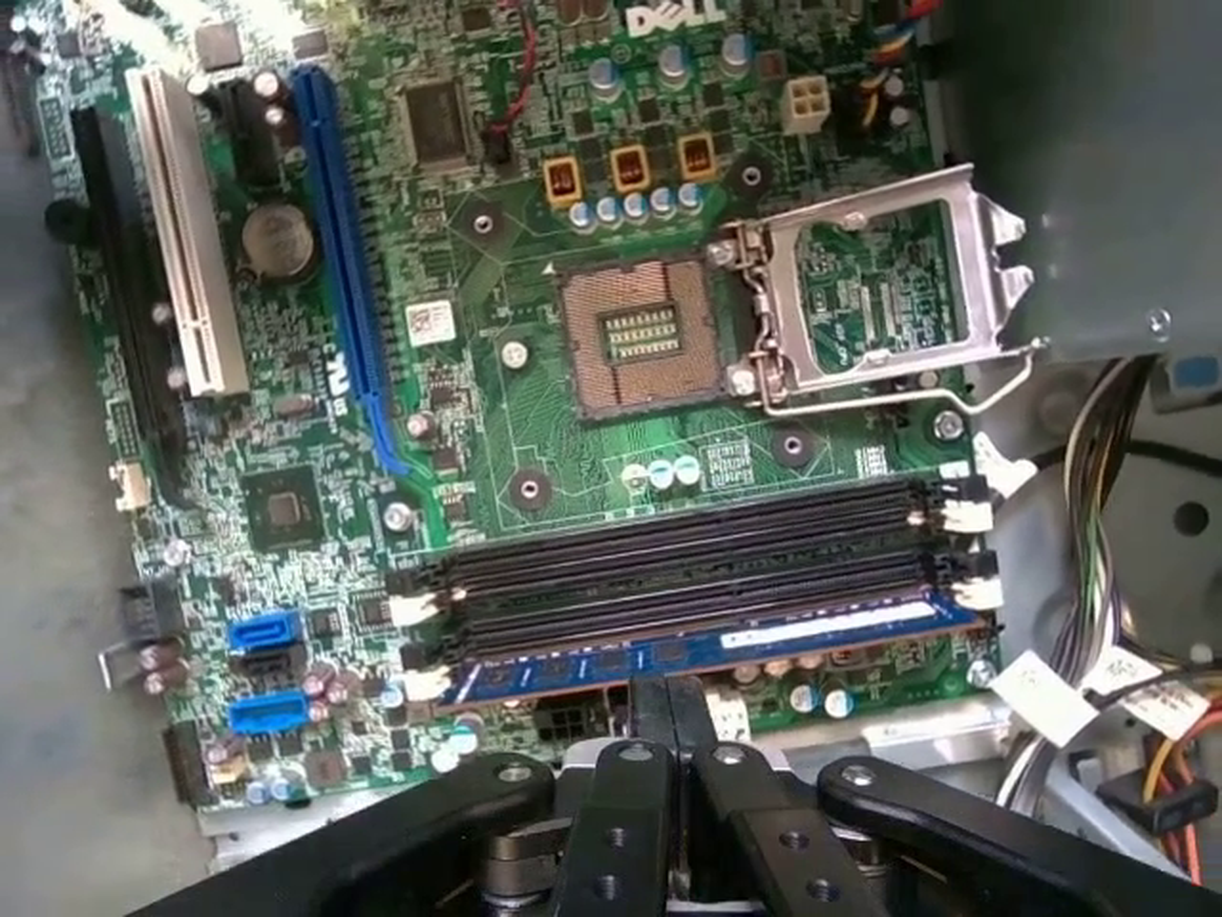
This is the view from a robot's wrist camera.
With x increasing to the right across the image, is the x-coordinate of the ram greater than that of the white end latches?
[1] no [2] yes
Answer: [1] no
Would moving the ram leftward in the camera view bring it horizontally closer to the white end latches?
[1] no [2] yes
Answer: [1] no
